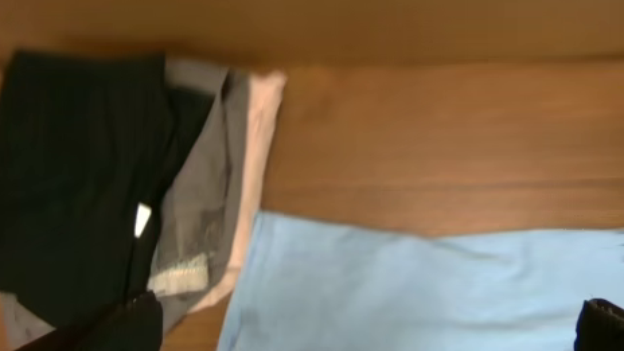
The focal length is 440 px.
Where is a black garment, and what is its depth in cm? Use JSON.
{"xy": [93, 129], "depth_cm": 39.0}
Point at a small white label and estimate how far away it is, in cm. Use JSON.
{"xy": [144, 211], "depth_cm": 38.4}
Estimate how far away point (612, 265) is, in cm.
47.9
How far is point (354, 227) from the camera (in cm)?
49.7
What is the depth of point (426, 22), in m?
0.488
